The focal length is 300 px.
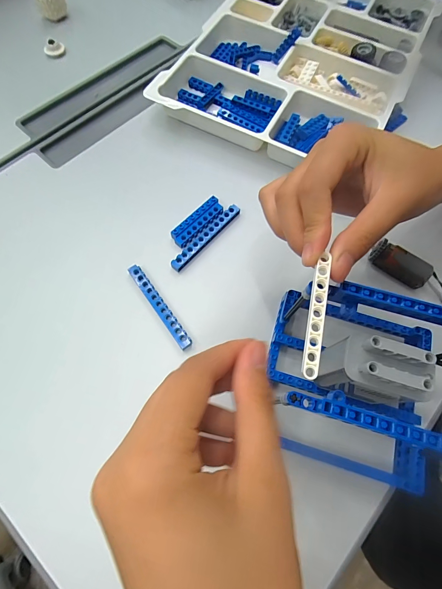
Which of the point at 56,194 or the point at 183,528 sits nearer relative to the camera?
the point at 183,528

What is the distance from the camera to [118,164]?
356mm

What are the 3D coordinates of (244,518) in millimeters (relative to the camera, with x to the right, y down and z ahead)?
(8, 75, 101)

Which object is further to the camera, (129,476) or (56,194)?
(56,194)

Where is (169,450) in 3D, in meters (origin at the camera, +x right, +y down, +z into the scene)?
(-0.017, 0.052, 0.101)

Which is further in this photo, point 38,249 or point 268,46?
point 268,46

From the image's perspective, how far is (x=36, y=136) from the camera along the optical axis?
1.184ft

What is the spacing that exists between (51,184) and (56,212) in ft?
0.107

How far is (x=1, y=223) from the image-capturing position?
0.324 m

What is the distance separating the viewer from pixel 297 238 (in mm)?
184

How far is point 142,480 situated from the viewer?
0.095 m

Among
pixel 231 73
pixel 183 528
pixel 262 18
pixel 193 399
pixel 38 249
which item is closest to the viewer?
pixel 183 528

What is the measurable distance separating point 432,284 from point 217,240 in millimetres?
217

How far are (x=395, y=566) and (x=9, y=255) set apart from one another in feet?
2.008

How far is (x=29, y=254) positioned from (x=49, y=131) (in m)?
0.156

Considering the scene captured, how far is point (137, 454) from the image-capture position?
0.100 meters

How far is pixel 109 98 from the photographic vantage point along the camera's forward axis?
0.387 m

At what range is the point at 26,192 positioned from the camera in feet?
1.102

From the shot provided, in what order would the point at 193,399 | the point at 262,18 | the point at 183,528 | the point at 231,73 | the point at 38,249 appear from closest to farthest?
the point at 183,528 < the point at 193,399 < the point at 38,249 < the point at 231,73 < the point at 262,18

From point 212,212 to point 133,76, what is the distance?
0.777ft

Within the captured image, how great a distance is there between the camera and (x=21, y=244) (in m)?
0.330

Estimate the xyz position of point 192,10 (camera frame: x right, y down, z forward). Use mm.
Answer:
(-45, -451, 481)

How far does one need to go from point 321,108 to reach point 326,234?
27.8 centimetres
